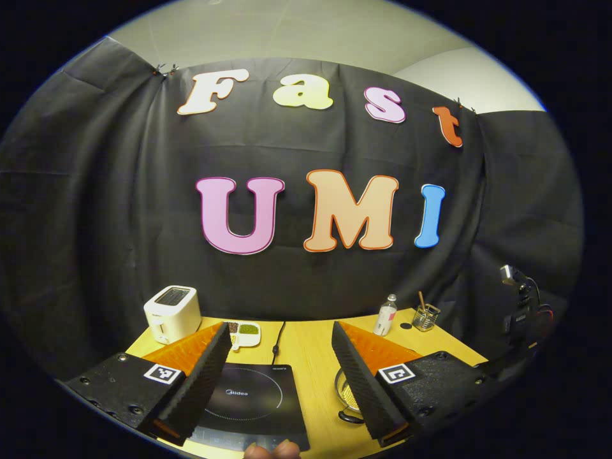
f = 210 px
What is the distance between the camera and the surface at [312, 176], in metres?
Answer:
Approximately 0.638 metres.
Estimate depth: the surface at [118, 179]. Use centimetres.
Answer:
Approximately 50.2 centimetres.
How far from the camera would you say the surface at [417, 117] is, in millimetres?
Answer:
Approximately 683 millimetres.
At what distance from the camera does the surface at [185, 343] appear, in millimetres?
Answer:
Approximately 89 millimetres.
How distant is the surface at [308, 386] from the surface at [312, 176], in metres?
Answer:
Approximately 0.706 metres.
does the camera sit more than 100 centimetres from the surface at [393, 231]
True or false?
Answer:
False.
